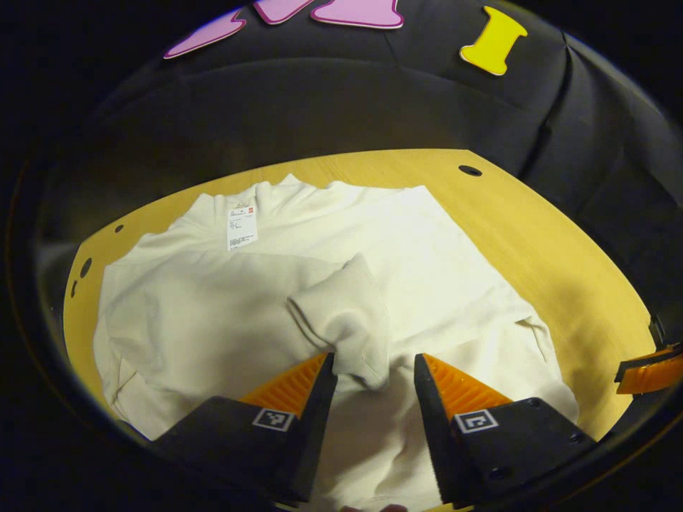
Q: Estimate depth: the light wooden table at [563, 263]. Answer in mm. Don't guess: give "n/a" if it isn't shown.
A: 205 mm
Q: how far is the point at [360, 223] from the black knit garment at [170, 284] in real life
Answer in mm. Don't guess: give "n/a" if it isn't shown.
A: n/a
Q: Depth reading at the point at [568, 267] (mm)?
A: 200 mm
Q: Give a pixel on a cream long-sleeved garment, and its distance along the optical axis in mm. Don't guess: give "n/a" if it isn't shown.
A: [222, 313], 190 mm
